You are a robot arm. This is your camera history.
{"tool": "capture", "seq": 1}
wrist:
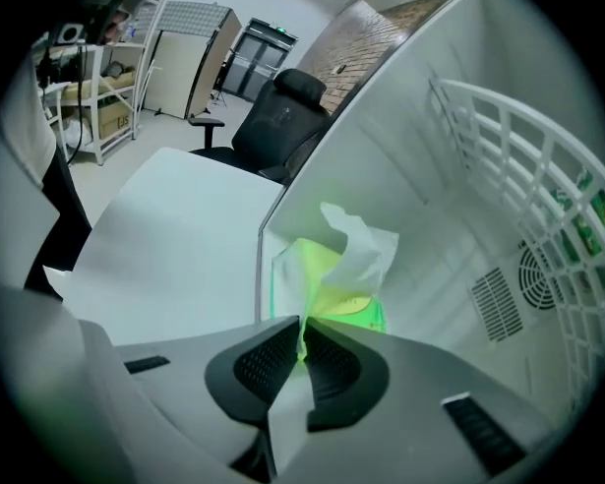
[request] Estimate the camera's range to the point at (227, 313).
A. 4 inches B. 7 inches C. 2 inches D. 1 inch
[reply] B.
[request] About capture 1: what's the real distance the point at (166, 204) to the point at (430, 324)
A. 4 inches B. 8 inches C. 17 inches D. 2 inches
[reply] C.
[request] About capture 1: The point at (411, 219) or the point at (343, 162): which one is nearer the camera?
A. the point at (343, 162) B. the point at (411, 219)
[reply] A.
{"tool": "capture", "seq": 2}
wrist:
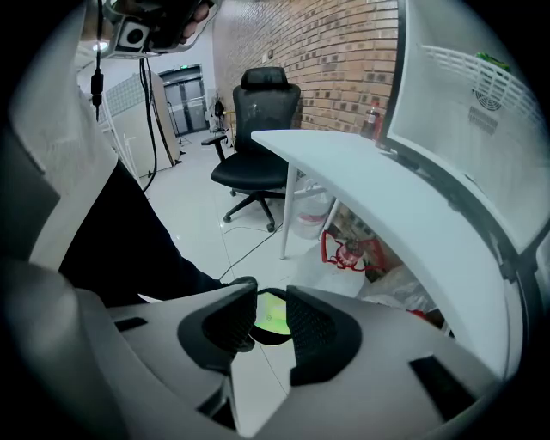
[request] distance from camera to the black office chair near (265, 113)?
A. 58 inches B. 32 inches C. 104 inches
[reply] B.
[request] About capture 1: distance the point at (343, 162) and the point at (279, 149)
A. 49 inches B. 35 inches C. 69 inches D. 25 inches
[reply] B.
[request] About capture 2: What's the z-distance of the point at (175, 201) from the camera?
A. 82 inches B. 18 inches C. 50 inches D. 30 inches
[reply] C.
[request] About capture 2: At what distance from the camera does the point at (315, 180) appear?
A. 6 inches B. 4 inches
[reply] A.
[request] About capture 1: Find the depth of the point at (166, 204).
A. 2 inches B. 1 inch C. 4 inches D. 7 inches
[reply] D.
